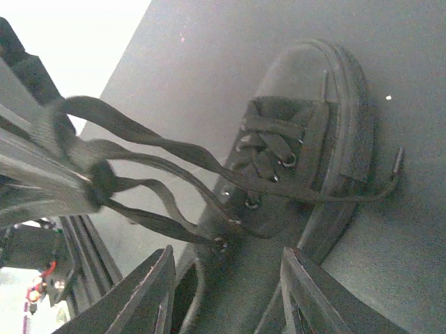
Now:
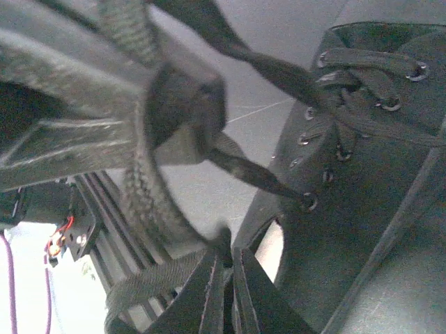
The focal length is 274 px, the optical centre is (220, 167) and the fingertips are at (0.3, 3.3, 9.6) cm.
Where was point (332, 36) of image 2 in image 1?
[250, 106]
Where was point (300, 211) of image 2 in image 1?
[212, 255]
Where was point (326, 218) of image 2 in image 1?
[235, 260]
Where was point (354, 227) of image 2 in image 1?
[258, 267]
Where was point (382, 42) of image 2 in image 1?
[282, 112]
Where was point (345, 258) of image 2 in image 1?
[251, 294]
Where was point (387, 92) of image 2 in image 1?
[284, 152]
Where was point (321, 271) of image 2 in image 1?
[230, 307]
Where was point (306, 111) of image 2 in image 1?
[230, 166]
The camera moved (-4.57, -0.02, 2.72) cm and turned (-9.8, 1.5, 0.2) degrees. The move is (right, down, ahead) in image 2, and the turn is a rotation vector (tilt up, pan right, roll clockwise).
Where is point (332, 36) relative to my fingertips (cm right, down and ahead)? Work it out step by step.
Same point in image 1: (250, 106)
Lens distortion: small
Without the rotation = (250, 106) rotated by (9.8, -1.5, -0.2) degrees = (244, 54)
Shift in x = 244 - 332 = -88 px
Pixels from centre = 244 - 220 = 24 px
Depth = (focal length * move right - pixels from centre * move ahead) / shift = (274 * (-4.57) - 24 * 2.72) / (-88) = (-1252.18 - 65.28) / (-88) = -1317.46 / (-88) = 15.0 cm
Right of the camera = (x - centre x) * depth / focal length = (332 - 220) * 15.0 / 274 = 6.1 cm
Down from the camera = (y - centre y) * depth / focal length = (36 - 167) * 15.0 / 274 = -7.2 cm
From the fingertips = (right, down, depth) - fingertips = (6.1, -7.2, 15.0) - (0.3, 3.3, 9.6) = (5.8, -10.5, 5.4) cm
Would closing now pinch that exact spot? no
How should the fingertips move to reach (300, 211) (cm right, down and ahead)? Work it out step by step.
Same point in image 1: (212, 255)
Lens distortion: small
Without the rotation = (212, 255) rotated by (9.8, -1.5, -0.2) degrees = (205, 206)
Shift in x = 205 - 300 = -95 px
Pixels from centre = 205 - 220 = -15 px
Depth = (focal length * move right - pixels from centre * move ahead) / shift = (274 * (-4.57) - (-15) * 2.72) / (-95) = (-1252.18 - (-40.8)) / (-95) = -1211.38 / (-95) = 12.8 cm
Right of the camera = (x - centre x) * depth / focal length = (300 - 220) * 12.8 / 274 = 3.7 cm
Down from the camera = (y - centre y) * depth / focal length = (211 - 167) * 12.8 / 274 = 2.1 cm
From the fingertips = (right, down, depth) - fingertips = (3.7, 2.1, 12.8) - (0.3, 3.3, 9.6) = (3.4, -1.2, 3.2) cm
Would closing now pinch that exact spot? no
